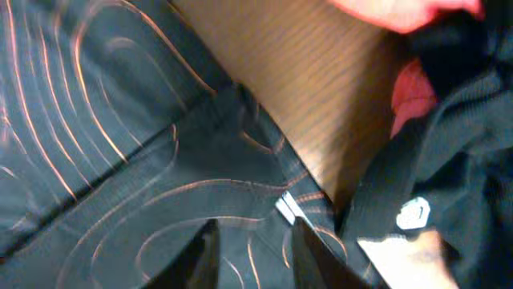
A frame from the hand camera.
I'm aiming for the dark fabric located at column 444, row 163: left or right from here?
right
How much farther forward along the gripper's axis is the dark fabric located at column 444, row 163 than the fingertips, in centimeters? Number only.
3.0
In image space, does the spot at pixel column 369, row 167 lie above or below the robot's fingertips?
above
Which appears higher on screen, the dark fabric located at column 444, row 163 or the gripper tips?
the dark fabric located at column 444, row 163
